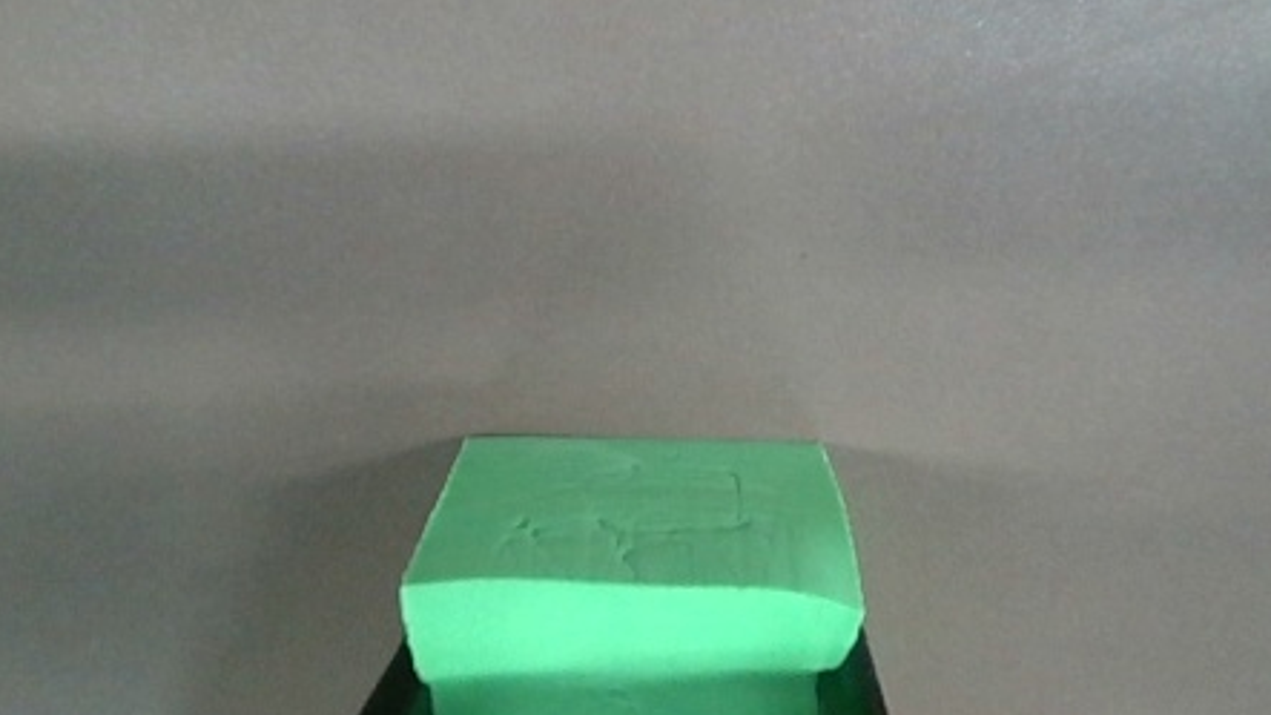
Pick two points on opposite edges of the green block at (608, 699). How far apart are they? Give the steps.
Physical size ≈ 4.7 cm
Edges: (434, 699), (813, 699)
Apparent size = 813 − 434 = 379 px
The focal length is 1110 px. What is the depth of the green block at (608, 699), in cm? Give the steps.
Depth = focal length × physical size ÷ apparent size = 1110 × 4.7 ÷ 379 = 13.8 cm
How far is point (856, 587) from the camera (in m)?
0.140
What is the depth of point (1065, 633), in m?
0.202
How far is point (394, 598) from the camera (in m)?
0.199
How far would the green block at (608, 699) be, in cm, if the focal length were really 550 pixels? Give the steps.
Depth = focal length × physical size ÷ apparent size = 550 × 4.7 ÷ 379 = 6.8 cm
